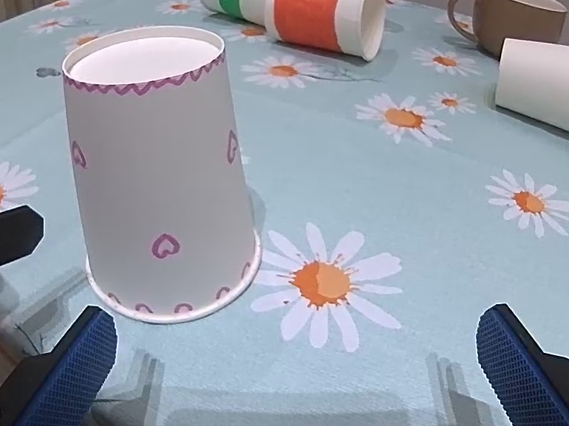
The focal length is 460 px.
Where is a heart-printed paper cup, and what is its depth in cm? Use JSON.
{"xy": [171, 240], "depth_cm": 14.3}
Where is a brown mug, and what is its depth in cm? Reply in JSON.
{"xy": [507, 10], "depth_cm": 37.2}
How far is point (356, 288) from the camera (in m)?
0.180
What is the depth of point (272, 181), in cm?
23.5
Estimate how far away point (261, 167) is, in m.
0.244
